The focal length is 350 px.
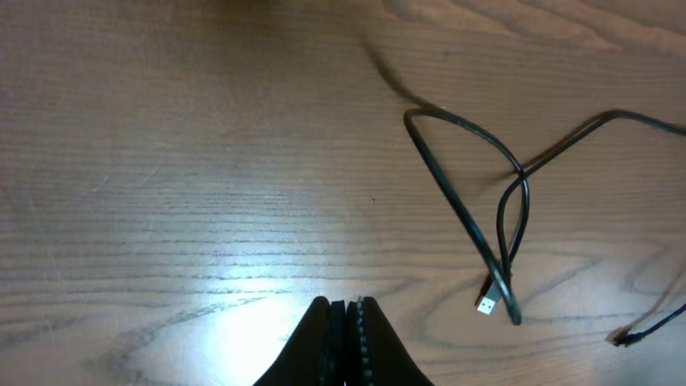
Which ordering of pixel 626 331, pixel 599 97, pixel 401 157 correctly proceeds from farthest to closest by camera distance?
pixel 626 331
pixel 599 97
pixel 401 157

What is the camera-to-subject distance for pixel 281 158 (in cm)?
21.6

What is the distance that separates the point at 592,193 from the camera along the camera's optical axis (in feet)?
1.000

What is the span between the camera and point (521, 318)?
31.2cm

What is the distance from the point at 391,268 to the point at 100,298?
186 millimetres

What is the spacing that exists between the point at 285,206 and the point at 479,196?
0.488 ft

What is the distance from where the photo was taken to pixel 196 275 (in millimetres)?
216

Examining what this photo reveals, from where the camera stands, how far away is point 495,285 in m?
0.291

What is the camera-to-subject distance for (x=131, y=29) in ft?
0.586

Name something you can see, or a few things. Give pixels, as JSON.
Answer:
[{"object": "black cable", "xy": [461, 176]}]

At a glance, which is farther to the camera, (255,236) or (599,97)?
(599,97)

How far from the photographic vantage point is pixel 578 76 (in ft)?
0.896

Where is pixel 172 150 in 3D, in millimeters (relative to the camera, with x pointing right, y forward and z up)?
(-99, 197, 25)

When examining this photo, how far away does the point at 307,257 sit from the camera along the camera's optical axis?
0.773 feet

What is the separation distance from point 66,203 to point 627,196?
0.434 metres

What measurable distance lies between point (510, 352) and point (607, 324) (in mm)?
121

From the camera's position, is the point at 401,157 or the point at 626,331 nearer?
the point at 401,157

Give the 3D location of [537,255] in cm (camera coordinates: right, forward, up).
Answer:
(16.6, 30.0, -5.3)
